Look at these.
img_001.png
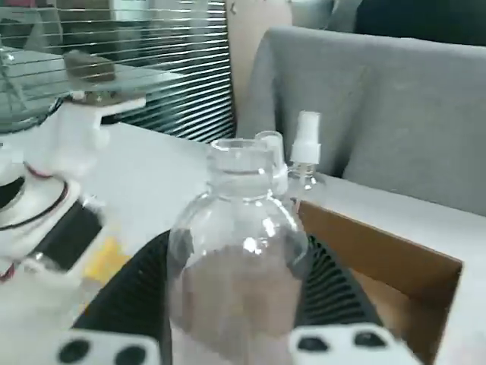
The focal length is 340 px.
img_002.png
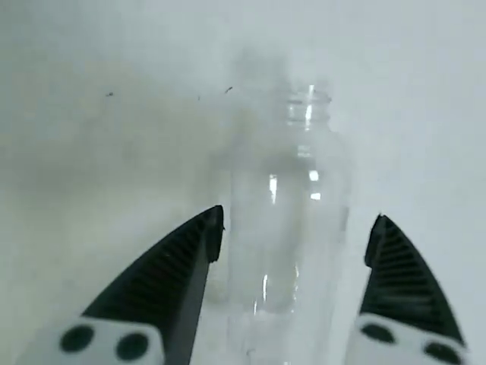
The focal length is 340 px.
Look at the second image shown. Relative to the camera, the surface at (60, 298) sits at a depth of 0.150 metres.
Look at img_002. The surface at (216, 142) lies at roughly 0.138 metres from the camera.
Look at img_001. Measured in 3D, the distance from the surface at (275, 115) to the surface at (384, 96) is 0.170 metres.
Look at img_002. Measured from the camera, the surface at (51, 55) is 0.122 metres away.
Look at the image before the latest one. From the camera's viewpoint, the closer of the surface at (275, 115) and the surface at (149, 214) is the surface at (149, 214).
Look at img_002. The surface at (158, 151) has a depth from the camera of 0.136 metres.
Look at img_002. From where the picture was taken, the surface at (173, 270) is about 0.100 metres away.
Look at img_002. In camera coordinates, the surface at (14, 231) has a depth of 0.139 metres.
